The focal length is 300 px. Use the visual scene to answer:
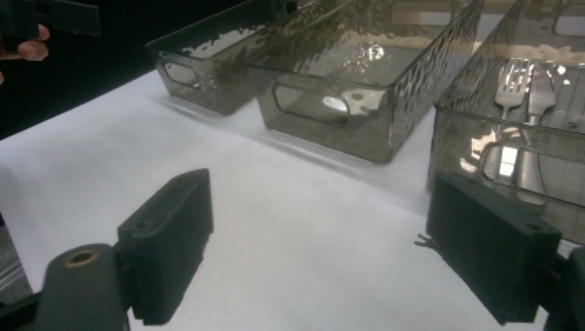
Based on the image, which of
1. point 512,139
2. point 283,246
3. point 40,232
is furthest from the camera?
point 40,232

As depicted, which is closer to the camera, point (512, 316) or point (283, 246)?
point (512, 316)

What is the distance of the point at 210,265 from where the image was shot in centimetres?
21.9

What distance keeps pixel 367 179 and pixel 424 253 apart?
0.253 ft

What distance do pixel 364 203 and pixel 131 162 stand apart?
264 millimetres

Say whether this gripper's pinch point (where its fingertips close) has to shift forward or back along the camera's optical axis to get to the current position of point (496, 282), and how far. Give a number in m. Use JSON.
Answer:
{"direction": "back", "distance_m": 0.042}

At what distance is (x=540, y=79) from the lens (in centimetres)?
31.8

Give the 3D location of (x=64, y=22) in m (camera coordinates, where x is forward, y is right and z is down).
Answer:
(0.267, -0.204, -0.129)

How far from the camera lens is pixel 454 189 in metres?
0.083

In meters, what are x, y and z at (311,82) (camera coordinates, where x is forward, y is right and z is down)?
(0.251, 0.017, -0.071)

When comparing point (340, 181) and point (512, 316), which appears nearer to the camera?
point (512, 316)

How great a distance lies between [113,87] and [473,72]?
59.4 cm

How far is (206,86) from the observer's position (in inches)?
14.19

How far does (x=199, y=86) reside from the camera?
0.373 m

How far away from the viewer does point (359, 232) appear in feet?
0.716

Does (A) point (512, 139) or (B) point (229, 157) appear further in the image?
(B) point (229, 157)

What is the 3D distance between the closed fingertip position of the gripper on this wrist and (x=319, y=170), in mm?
163

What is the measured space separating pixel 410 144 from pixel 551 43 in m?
0.220

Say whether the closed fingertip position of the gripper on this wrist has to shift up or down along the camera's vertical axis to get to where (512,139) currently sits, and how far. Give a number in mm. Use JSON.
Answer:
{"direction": "up", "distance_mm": 23}

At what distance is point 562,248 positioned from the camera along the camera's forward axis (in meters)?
0.180

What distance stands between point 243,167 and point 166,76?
0.739 ft

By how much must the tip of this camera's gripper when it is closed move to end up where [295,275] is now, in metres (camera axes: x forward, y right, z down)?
(0.090, -0.006, 0.065)

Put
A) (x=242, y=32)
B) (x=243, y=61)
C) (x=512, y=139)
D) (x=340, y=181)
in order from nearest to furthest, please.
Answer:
(x=512, y=139) < (x=340, y=181) < (x=243, y=61) < (x=242, y=32)

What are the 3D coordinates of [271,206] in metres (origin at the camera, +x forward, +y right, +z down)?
(0.252, -0.017, 0.033)

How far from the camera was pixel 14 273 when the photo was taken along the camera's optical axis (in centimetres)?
25.9

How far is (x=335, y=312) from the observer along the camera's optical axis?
18.0cm

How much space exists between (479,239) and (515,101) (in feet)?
0.966
